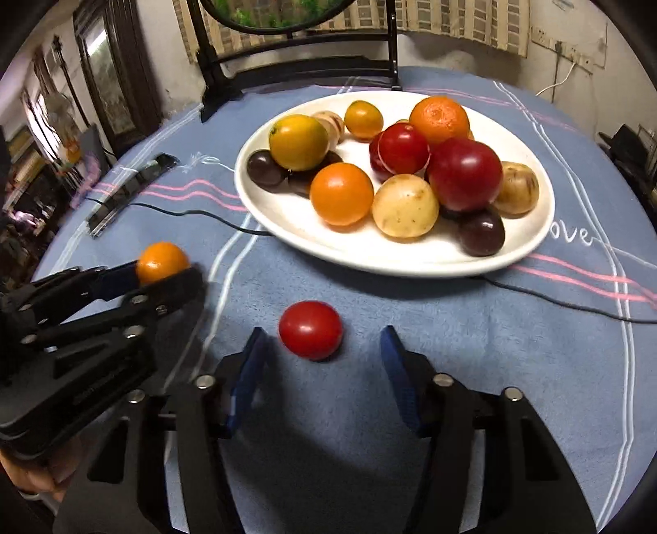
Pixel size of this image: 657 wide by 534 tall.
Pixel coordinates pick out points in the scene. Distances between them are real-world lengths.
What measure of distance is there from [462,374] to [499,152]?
0.202m

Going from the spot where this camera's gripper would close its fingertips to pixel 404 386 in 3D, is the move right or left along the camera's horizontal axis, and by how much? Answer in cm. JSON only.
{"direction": "right", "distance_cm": 2.7}

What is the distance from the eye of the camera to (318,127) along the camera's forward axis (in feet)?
0.461

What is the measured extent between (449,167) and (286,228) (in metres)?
0.096

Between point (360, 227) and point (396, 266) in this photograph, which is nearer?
point (396, 266)

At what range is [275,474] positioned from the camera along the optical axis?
3.46 inches

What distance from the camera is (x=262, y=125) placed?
279mm

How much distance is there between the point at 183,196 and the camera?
0.705 feet

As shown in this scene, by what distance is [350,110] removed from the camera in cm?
20.1

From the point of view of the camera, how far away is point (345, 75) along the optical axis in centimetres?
33.7

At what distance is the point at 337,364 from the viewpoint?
0.118m

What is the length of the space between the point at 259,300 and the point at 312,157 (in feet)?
0.306

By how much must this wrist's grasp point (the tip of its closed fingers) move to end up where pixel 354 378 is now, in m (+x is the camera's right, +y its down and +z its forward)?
(0.013, 0.017, -0.017)

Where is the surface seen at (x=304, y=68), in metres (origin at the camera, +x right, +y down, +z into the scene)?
(-0.035, -0.347, 0.337)

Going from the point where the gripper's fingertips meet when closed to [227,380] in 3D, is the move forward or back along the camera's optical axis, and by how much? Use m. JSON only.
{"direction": "back", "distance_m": 0.053}

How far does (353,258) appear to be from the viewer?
109 millimetres

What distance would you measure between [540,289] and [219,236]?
225 mm

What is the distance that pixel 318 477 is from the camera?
0.281ft

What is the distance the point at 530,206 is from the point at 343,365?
0.158m

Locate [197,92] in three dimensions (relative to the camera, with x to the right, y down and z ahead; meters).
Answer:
(-0.702, -0.968, 1.013)

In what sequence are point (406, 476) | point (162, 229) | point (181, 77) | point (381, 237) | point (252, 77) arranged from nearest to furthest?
point (406, 476) → point (381, 237) → point (162, 229) → point (252, 77) → point (181, 77)

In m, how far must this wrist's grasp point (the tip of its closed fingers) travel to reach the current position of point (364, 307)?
0.026

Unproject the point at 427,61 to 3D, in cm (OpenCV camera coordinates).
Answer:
(39.9, -80.4, 67.8)

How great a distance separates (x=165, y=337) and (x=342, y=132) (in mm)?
221

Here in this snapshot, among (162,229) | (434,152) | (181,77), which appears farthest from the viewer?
(181,77)

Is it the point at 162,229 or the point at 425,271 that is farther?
the point at 162,229

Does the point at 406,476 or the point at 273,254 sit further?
the point at 273,254
